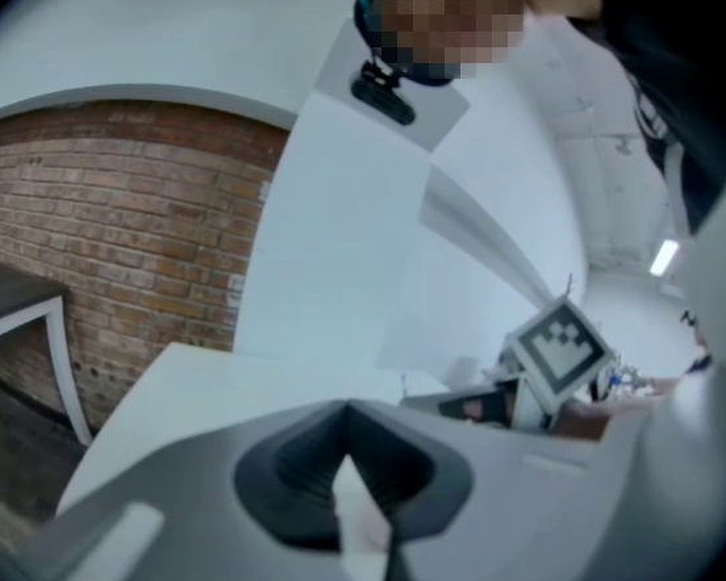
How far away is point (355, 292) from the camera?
52.5cm

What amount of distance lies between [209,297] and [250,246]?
209mm

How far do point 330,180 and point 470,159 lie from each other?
64.6 cm

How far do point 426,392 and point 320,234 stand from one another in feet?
1.739

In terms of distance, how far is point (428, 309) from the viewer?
0.933 metres

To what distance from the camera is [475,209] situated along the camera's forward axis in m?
0.806

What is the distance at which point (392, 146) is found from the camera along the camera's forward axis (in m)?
0.500

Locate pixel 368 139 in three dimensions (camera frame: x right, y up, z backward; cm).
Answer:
(2.3, 40.5, -46.6)

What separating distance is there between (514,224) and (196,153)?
144.3cm

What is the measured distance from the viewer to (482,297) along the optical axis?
1.149 m

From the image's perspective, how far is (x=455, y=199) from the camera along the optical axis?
0.783 metres

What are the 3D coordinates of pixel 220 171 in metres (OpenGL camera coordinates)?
(-0.420, 0.369, -0.463)

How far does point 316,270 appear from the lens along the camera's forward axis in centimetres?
46.8

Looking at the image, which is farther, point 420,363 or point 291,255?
point 420,363

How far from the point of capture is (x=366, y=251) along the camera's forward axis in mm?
518

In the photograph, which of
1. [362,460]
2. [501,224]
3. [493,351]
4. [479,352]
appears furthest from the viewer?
[493,351]

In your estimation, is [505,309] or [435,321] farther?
[505,309]
